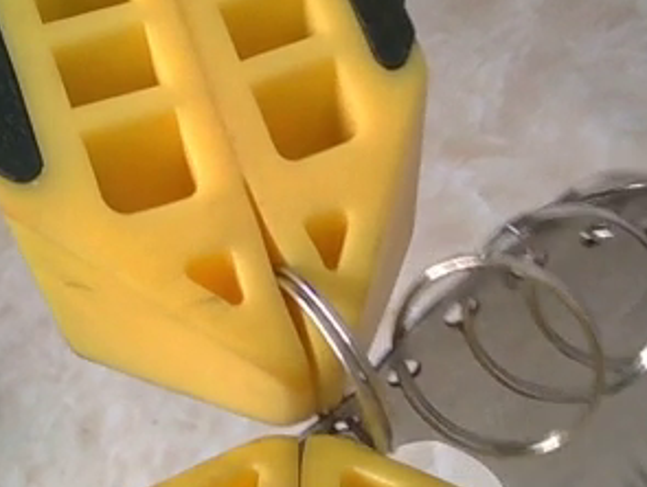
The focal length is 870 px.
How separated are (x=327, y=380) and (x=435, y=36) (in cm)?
49.0

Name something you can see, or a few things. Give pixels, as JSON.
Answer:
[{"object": "keyring", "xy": [628, 325]}]

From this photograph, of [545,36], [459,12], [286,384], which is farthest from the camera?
[459,12]

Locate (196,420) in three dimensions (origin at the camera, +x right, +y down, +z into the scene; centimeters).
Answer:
(-6.4, 8.7, 43.9)

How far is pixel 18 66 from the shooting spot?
0.09 meters

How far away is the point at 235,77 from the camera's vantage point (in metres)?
0.10

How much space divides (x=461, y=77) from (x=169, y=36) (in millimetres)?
433

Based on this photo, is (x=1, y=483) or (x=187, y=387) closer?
(x=187, y=387)

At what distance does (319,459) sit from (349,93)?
4.1cm

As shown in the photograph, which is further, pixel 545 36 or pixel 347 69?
pixel 545 36

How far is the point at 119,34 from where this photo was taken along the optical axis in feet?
0.32

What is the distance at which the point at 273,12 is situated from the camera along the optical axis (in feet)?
0.34

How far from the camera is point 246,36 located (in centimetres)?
10.3

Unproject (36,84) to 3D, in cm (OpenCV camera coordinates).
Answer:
(-3.2, -1.8, 9.4)

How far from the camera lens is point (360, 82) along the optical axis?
0.10 meters

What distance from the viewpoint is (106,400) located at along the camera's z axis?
48.1 centimetres

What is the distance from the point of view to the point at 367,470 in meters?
0.08

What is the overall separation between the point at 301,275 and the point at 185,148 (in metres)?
0.02
